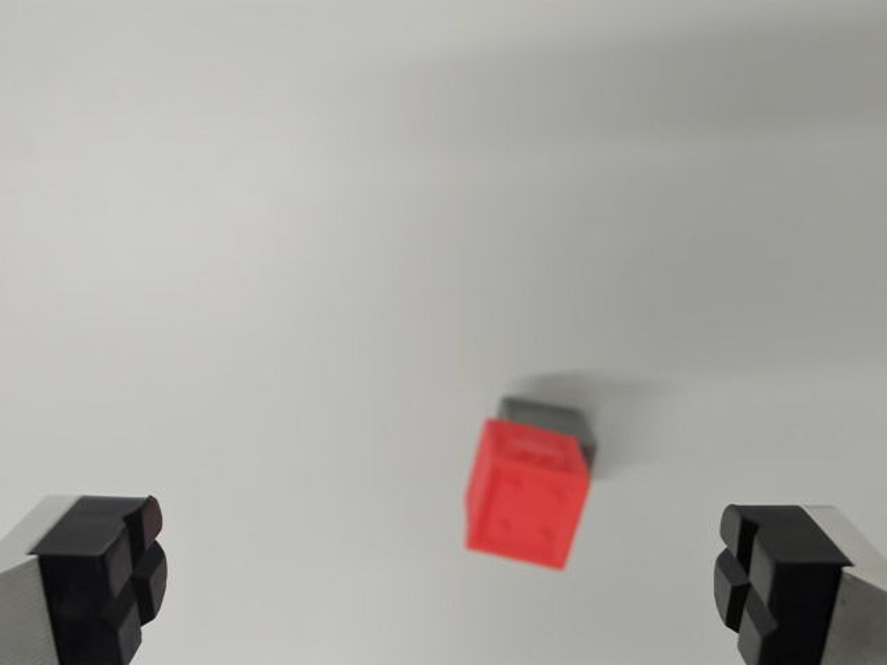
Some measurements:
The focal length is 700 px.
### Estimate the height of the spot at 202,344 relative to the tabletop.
Its height is 0.0 cm.

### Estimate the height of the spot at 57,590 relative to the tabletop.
Its height is 34.9 cm.

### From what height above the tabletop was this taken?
The camera is at 42.7 cm.

